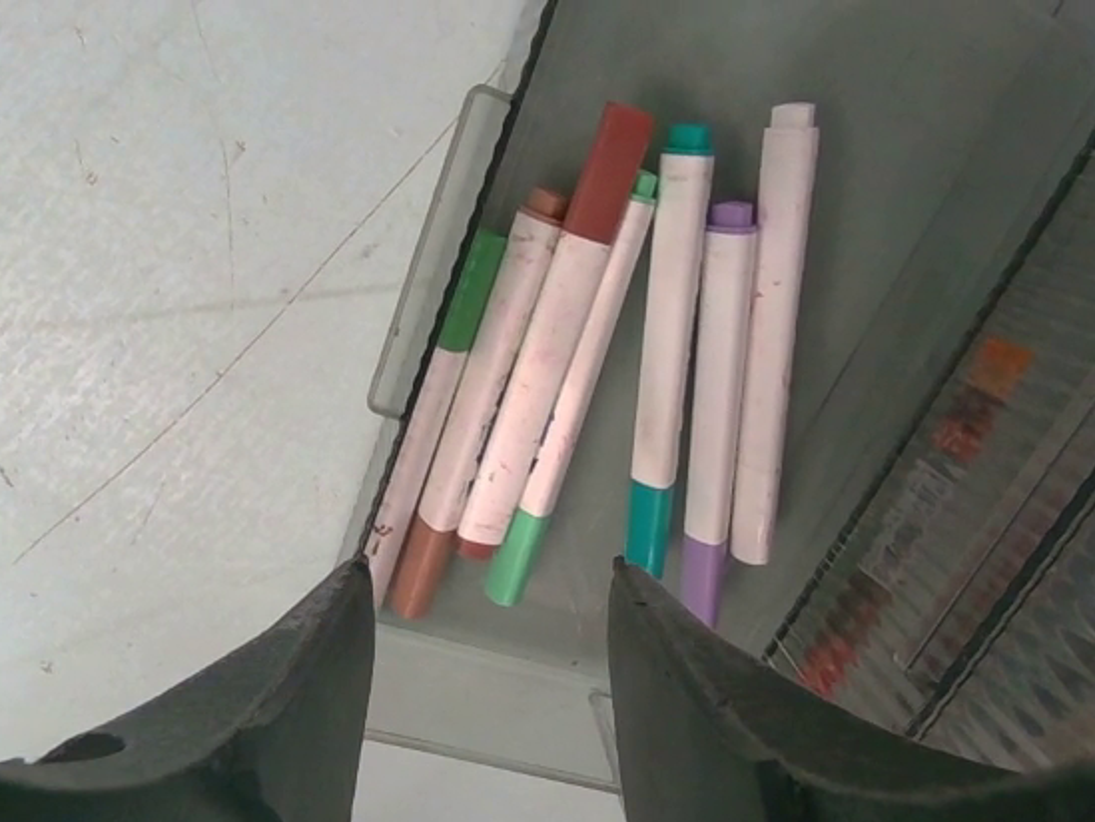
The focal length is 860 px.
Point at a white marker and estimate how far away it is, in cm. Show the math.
Position in the image: (788, 138)
Edges: (744, 561), (794, 105)
Apparent size = sqrt((794 - 744)**2 + (561 - 105)**2) = 459 px
Physical size ~ 12.0 cm
Depth = focal length * physical size / apparent size = 860 * 12.0 / 459 = 22.5 cm
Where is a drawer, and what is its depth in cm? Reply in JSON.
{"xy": [960, 88], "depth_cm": 21.9}
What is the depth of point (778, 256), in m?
0.216
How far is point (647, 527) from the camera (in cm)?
24.2
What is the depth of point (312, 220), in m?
0.218
